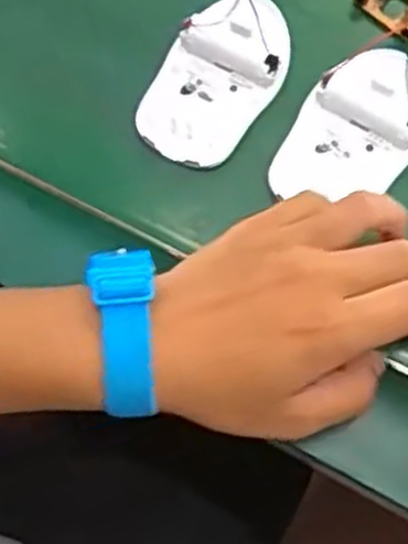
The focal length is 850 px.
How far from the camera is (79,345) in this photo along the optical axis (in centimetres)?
34.6

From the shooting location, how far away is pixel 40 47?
449 mm

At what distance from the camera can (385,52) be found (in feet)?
1.39

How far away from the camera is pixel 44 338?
0.35 meters

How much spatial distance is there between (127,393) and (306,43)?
217 mm

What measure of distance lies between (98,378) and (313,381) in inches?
3.44

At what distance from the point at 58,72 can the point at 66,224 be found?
8.8cm

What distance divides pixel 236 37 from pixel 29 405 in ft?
0.68

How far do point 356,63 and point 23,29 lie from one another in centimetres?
18.0

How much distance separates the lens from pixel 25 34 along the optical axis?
45.1 centimetres

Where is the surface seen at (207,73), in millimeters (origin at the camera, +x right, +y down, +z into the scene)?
(2, -103, 434)

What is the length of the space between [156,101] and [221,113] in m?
0.03

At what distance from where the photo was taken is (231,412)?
35.4 centimetres

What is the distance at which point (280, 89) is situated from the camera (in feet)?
1.43

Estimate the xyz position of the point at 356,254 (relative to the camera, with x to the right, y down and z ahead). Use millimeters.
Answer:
(63, -8, 358)

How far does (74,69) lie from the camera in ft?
1.46

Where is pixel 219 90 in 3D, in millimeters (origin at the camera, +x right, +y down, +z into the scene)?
(8, -94, 436)

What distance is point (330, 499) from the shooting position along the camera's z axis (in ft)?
3.60
